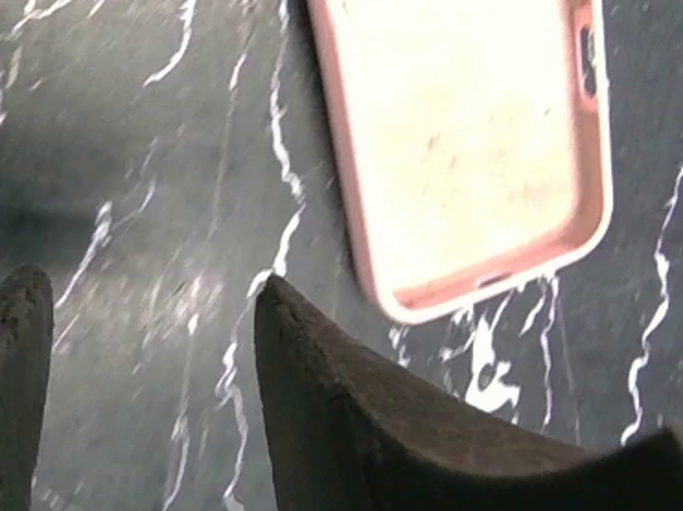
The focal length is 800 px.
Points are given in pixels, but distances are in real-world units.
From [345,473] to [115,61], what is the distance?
4.89 inches

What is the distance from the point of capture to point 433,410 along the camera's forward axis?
0.091 meters

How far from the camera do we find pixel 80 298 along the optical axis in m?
0.185

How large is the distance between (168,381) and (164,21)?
9.1cm

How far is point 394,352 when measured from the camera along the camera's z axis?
0.235m

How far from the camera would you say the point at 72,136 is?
17.3 centimetres

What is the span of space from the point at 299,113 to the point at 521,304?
96 mm

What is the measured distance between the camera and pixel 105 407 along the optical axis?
0.197 m

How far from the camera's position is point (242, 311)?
0.208 metres

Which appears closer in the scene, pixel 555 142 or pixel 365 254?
pixel 365 254

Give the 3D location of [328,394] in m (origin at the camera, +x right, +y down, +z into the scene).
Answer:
(-0.002, 0.015, 0.092)

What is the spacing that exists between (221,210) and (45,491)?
84mm

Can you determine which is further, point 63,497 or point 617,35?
point 617,35

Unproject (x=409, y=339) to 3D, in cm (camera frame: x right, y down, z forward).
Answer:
(1.8, 2.3, 23.7)

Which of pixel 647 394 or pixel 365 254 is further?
pixel 647 394

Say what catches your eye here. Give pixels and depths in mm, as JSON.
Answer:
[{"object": "pink phone case", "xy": [448, 24], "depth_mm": 208}]

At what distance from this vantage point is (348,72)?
191 millimetres

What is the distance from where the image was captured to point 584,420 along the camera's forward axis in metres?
0.280
